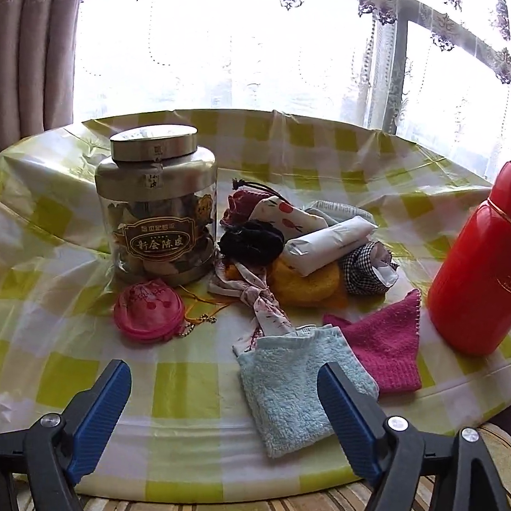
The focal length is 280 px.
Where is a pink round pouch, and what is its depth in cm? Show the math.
Location: (148, 309)
Edge pixels: (114, 321), (183, 303)
Size in pixels = sqrt((183 - 114)**2 + (321 - 303)**2) = 71 px
Actual size ~ 7.2 cm
Distance = focal length * actual size / size in pixels = 280 * 7.2 / 71 = 28.4 cm
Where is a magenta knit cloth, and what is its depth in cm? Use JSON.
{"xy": [384, 341], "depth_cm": 24.6}
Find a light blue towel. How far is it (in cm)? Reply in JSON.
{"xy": [297, 396], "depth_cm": 20.0}
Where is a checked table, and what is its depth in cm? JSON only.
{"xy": [53, 369], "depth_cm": 23.0}
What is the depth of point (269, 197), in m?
0.35
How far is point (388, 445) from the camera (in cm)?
6.2
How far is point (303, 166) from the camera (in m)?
0.55
